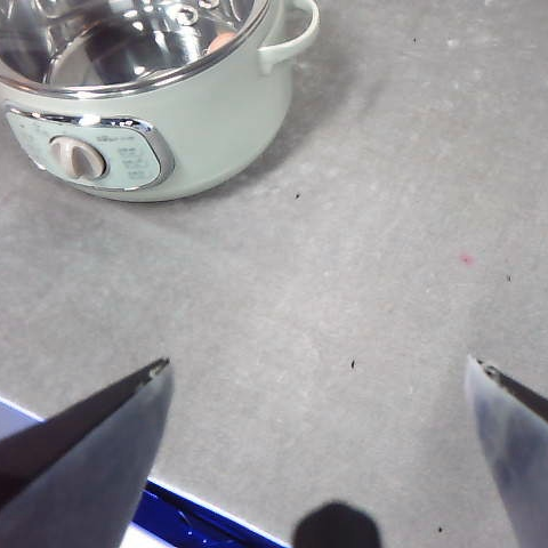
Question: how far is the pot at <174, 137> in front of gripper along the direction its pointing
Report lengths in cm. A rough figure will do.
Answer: 28 cm

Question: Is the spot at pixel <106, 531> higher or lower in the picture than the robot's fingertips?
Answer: lower

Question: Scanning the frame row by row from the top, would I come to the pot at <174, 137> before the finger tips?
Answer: yes

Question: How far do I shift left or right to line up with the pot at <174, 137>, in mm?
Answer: left by 113 mm

